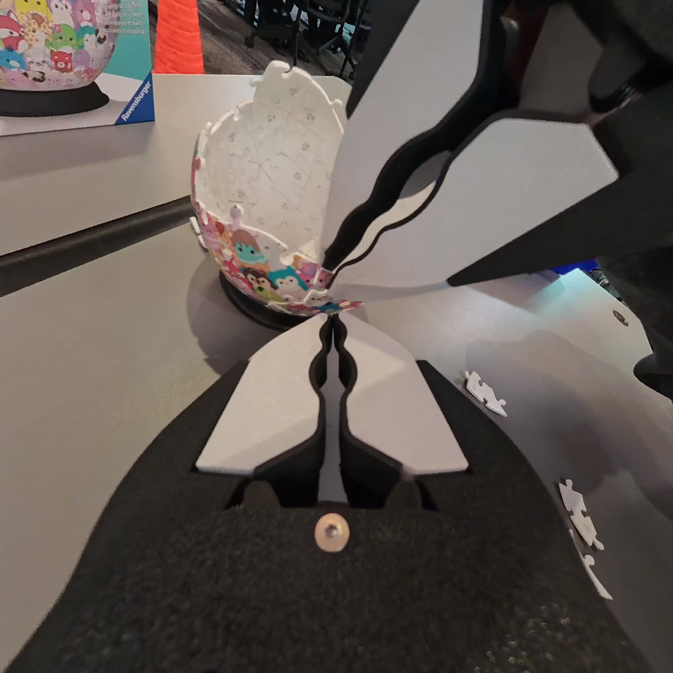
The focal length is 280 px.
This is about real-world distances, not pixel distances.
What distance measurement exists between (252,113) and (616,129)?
0.17m

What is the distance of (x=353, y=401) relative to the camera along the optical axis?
0.262 ft

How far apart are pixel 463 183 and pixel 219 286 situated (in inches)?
6.53

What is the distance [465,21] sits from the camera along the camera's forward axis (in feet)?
0.21

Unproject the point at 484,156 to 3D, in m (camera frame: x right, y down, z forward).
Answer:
(0.036, -0.044, 0.069)

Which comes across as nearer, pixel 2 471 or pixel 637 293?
pixel 2 471

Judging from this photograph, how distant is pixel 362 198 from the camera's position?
9.4 centimetres

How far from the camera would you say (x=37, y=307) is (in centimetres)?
14.3

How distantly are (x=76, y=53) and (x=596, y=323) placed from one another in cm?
65.8

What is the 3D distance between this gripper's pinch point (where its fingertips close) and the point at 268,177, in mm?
112

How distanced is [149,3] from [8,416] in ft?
9.47

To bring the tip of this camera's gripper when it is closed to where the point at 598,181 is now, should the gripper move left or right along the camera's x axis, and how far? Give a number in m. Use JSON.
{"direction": "right", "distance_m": 0.055}

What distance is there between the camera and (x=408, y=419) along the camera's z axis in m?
0.07

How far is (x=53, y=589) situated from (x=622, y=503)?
38.8cm

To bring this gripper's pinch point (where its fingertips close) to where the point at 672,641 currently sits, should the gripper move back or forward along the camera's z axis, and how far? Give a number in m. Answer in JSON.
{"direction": "forward", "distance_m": 0.053}

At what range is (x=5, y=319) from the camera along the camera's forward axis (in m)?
0.14

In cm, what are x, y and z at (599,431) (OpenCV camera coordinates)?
(27.3, 9.9, 29.4)

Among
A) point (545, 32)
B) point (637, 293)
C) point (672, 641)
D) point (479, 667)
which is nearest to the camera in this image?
point (479, 667)

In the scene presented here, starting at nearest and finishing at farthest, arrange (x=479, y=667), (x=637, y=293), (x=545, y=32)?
(x=479, y=667) < (x=545, y=32) < (x=637, y=293)

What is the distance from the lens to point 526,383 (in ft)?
0.93

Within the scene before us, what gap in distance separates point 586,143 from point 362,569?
0.295ft

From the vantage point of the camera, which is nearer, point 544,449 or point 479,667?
point 479,667

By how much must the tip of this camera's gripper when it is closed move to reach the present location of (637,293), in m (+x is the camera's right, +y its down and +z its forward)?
(0.163, -0.014, 0.008)

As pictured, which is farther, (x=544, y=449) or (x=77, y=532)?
(x=544, y=449)

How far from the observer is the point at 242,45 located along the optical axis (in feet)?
7.16

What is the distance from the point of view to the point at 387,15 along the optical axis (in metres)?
0.07

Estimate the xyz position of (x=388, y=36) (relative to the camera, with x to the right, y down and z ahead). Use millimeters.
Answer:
(14, -81, 76)
